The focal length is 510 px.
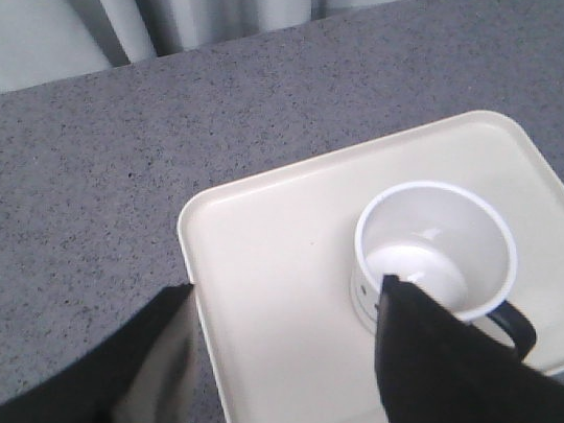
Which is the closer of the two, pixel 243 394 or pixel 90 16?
pixel 243 394

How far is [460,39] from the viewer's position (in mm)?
514

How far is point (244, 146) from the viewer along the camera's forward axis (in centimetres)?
45.6

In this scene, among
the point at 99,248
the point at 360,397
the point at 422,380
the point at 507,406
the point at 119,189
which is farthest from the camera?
the point at 119,189

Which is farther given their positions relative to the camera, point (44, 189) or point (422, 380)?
point (44, 189)

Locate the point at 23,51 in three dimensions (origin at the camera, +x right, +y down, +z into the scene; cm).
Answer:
(-23.2, -14.4, 46.1)

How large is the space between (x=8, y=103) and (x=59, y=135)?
6.7 cm

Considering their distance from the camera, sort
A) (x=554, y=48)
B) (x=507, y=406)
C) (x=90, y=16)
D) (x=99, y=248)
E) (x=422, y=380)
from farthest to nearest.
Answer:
(x=554, y=48) → (x=90, y=16) → (x=99, y=248) → (x=422, y=380) → (x=507, y=406)

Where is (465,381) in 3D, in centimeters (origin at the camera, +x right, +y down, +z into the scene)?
(2.7, 2.5, 7.7)

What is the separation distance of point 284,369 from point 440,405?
0.286m

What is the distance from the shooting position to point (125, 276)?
39.8cm

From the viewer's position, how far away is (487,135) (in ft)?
1.474

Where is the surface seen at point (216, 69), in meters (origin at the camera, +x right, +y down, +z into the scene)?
(-0.064, -0.140, 0.503)

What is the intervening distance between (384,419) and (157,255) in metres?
0.205

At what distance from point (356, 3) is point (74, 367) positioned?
1.789 ft

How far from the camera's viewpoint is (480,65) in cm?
49.6

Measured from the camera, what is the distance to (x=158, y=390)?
88mm

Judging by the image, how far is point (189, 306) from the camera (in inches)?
4.32

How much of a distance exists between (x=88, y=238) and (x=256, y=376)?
0.176 metres

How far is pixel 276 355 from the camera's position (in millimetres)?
364

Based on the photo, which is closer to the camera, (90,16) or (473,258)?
(473,258)

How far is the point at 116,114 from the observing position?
47.7 centimetres

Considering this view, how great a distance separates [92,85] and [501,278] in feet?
1.314
